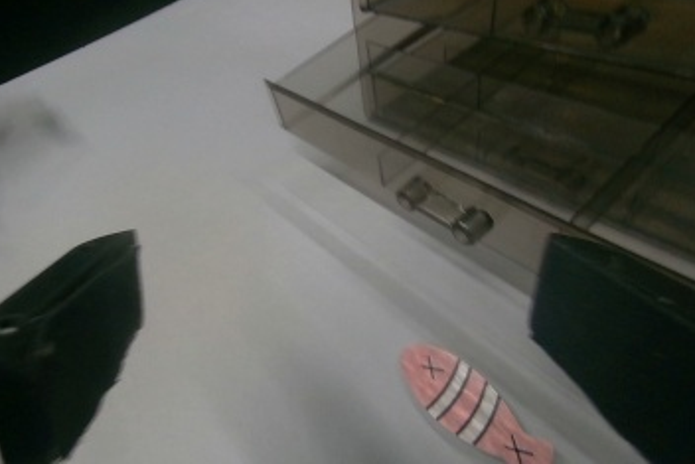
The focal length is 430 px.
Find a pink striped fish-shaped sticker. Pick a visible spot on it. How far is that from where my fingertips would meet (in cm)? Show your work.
Where the fingertips would meet: pixel (325, 251), depth ≈ 11.2 cm
Pink striped fish-shaped sticker: pixel (457, 395), depth ≈ 15.5 cm
Ahead = object depth - fingertip depth = 15.5 - 11.2 = 4.3 cm
Right of the fingertips ≈ 5.1 cm
Down from the fingertips ≈ 5.5 cm
Straight-line distance = √(ahead² + right² + down²) = √(4.3² + 5.1² + 5.5²) = 8.6 cm
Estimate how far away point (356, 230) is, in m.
0.221
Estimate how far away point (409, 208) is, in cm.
16.0
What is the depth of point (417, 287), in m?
0.190
